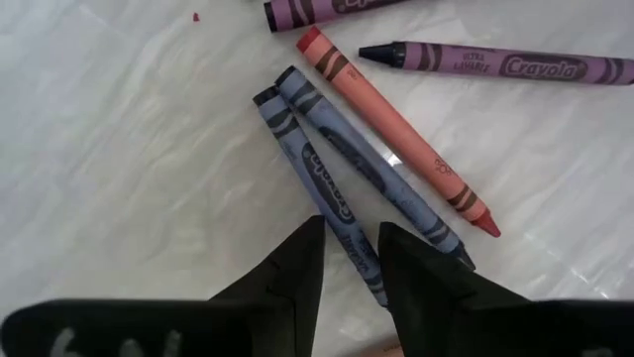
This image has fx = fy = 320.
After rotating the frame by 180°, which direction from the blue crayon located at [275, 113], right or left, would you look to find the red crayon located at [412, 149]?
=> Left
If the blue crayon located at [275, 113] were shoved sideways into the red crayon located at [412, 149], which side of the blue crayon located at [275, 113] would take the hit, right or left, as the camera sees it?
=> Right
